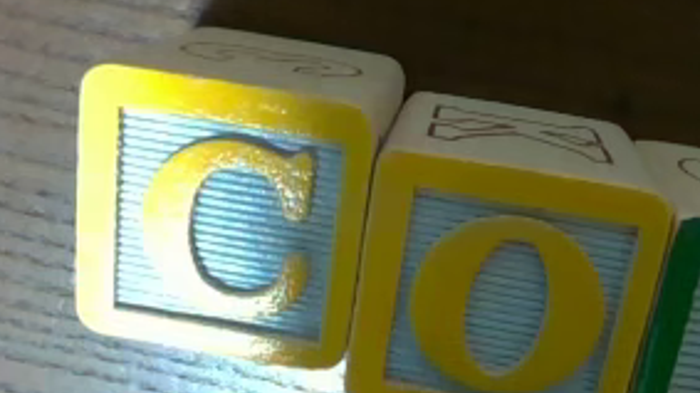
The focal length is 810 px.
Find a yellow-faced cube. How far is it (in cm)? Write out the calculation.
Pixel: (520, 211)
Edges: (368, 243), (650, 294)
Apparent size = √((650 − 368)² + (294 − 243)²) = 287 px
Actual size ≈ 2.9 cm
Depth = focal length × actual size ÷ apparent size = 810 × 2.9 ÷ 287 = 8.2 cm
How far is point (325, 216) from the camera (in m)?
0.08
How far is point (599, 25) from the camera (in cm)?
10.3
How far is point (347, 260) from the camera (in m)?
0.08
